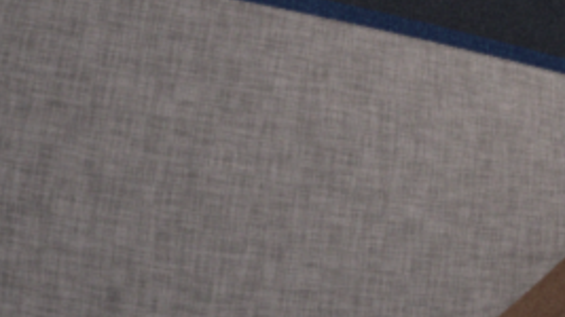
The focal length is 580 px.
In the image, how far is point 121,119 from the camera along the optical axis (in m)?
0.206

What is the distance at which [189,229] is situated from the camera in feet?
0.689

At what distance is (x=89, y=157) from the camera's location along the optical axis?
0.203m

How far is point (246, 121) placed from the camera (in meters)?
0.217

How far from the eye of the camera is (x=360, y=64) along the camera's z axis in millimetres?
228

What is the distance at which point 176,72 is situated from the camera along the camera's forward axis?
0.693 feet

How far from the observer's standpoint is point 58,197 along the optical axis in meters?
0.199

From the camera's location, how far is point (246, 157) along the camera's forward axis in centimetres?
21.6

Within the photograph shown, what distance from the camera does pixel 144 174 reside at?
20.7cm
